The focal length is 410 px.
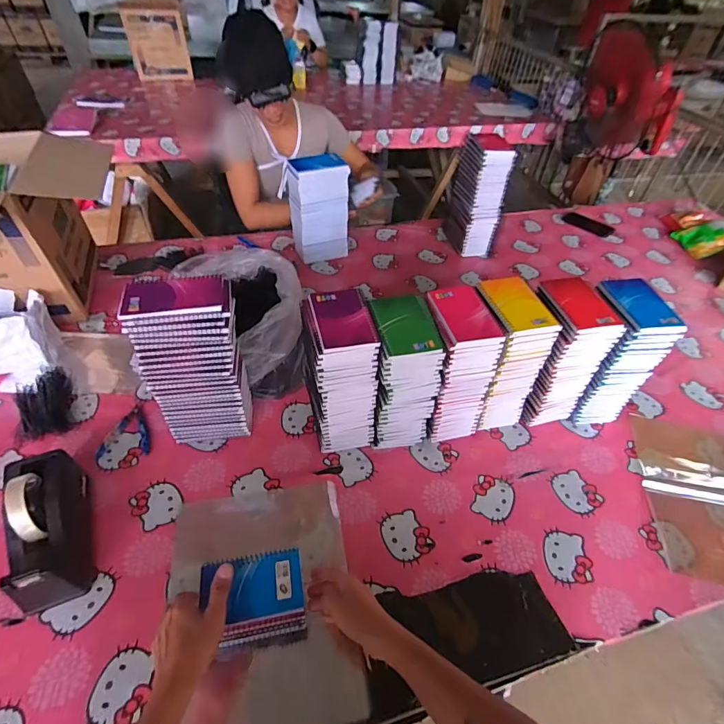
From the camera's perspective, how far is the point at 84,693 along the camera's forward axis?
0.495 m

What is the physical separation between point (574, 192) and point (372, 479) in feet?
6.787

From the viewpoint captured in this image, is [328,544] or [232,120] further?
[232,120]

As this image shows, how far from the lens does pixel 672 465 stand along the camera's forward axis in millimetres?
804

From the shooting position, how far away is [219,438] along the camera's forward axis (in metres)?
0.764

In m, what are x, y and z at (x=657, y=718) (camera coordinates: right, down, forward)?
(0.963, 1.160, 1.223)

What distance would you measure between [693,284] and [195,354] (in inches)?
55.97

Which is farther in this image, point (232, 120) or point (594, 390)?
point (232, 120)

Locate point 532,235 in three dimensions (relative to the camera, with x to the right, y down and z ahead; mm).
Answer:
(583, -424, 1420)

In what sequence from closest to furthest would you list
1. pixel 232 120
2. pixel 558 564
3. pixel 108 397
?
pixel 558 564 → pixel 108 397 → pixel 232 120

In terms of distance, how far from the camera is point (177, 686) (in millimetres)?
408

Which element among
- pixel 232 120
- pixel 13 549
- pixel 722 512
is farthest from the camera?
pixel 232 120

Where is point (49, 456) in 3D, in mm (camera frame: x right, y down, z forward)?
(-467, 145, 626)

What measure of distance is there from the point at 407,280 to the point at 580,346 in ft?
1.953

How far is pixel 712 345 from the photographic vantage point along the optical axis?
104.2cm

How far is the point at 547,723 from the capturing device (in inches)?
43.88

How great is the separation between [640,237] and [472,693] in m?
1.528

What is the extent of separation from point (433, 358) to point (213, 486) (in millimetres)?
429

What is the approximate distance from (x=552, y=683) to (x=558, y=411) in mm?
972

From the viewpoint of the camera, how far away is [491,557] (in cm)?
62.3

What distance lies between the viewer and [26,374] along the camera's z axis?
857 mm

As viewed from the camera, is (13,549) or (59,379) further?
(59,379)

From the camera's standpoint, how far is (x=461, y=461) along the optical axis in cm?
74.9
